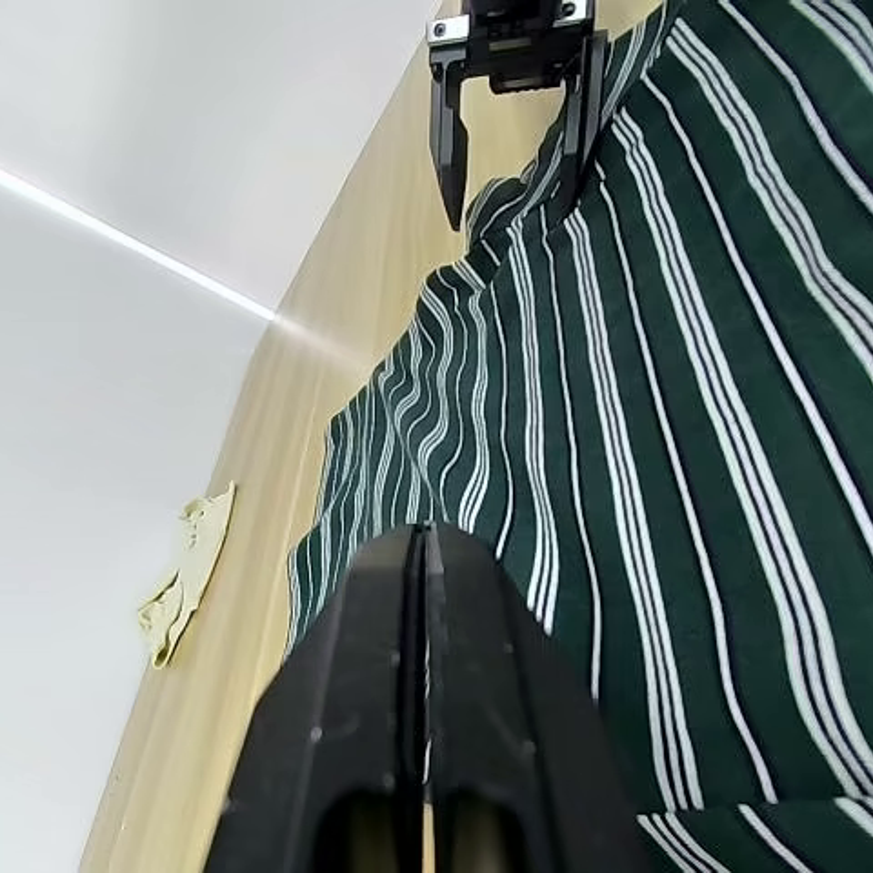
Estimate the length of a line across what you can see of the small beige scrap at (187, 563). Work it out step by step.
Real span ~ 20.3 cm
Edges: (151, 647), (218, 496)
Span in pixels = sqrt((218 - 151)**2 + (647 - 496)**2) = 165 px
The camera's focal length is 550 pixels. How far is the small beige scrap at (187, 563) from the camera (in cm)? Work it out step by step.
Depth = focal length * real span / span in pixels = 550 * 20.3 / 165 = 67.7 cm
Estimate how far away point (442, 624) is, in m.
0.067
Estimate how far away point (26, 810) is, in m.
0.576
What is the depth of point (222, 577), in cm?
59.0
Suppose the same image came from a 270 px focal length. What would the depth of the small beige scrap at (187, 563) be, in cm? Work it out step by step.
Depth = focal length * real span / span in pixels = 270 * 20.3 / 165 = 33.2 cm
